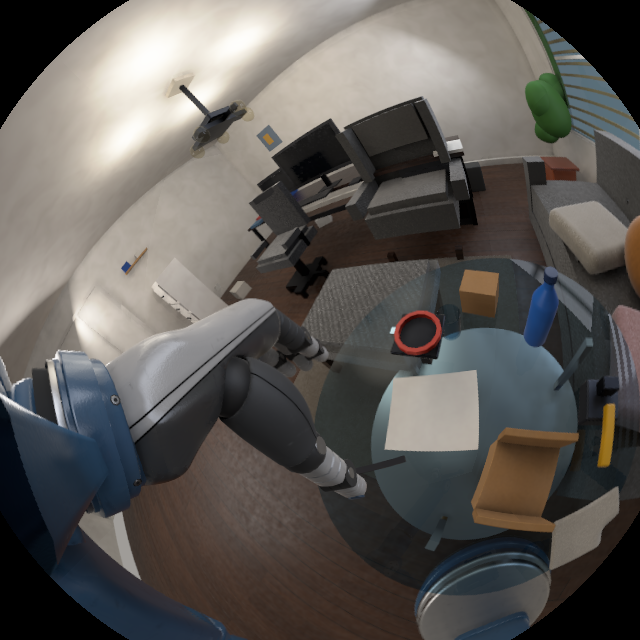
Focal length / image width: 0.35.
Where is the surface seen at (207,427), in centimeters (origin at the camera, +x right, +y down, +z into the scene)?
(-4.6, 4.4, 7.7)

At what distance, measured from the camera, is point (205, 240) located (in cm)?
396.7

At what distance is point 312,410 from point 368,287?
92.3 centimetres

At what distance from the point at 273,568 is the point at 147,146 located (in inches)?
168.52

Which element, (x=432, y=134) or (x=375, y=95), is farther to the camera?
(x=375, y=95)

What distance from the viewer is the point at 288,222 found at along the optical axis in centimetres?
220.6

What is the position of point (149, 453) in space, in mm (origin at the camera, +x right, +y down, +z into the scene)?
(-58, 45, 51)

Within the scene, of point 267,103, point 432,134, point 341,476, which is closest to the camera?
point 341,476

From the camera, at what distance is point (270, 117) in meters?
2.847

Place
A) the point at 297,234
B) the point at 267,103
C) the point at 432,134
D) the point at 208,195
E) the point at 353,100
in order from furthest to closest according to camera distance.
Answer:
the point at 208,195 > the point at 267,103 > the point at 353,100 > the point at 297,234 > the point at 432,134

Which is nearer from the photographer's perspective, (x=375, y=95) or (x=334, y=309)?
(x=334, y=309)

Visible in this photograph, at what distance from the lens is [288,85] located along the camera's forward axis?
2193 millimetres

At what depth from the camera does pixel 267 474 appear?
4.406 ft

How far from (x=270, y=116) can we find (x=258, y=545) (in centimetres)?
562.2

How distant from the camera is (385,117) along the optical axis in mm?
1206

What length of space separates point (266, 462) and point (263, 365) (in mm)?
1716

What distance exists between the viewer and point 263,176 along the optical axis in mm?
4202

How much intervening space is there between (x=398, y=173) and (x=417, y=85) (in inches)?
75.56

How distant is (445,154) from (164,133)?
315.6 centimetres

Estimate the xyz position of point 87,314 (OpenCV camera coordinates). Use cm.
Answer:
(-392.7, -9.3, 233.0)

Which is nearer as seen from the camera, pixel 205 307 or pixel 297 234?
pixel 297 234

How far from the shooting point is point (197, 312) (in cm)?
301.4

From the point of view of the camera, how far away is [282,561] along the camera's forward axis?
82.1 centimetres
